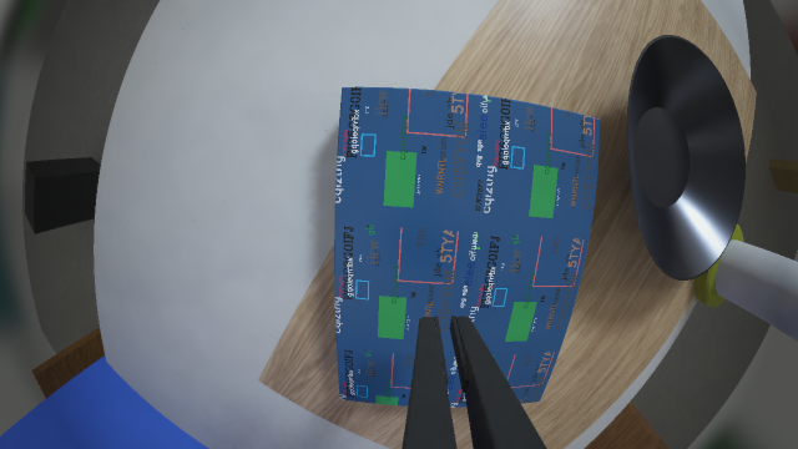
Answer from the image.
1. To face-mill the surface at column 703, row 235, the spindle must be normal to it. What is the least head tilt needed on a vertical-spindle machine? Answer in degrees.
Roughly 43°.
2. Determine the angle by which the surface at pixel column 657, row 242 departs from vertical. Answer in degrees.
Roughly 46°.
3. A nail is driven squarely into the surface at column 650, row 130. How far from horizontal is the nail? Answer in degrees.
Roughly 90°.
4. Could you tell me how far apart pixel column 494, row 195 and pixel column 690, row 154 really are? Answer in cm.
Roughly 20 centimetres.
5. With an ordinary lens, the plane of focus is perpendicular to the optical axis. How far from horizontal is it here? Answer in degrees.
Roughly 11°.
